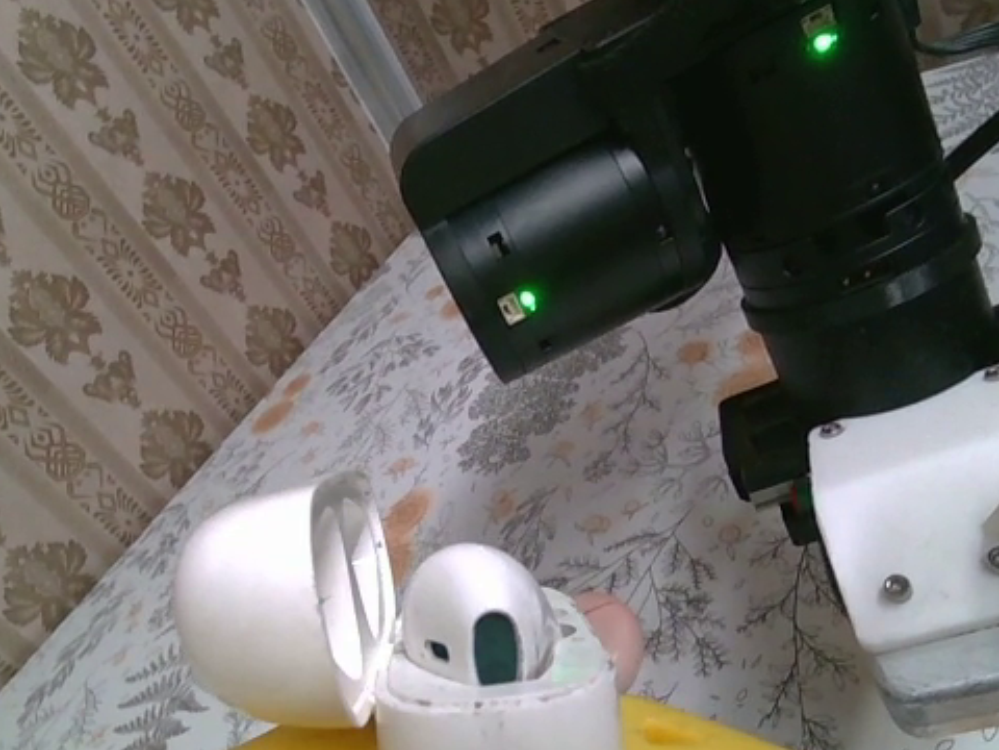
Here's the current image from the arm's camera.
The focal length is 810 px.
If this image were displayed normally, would the lid show up on the left or right half?
Answer: Left.
Approaching the earbud at x=477, y=615 to sweep it apart from the lid: come at it from the left or right, in camera terms?
Answer: Left.
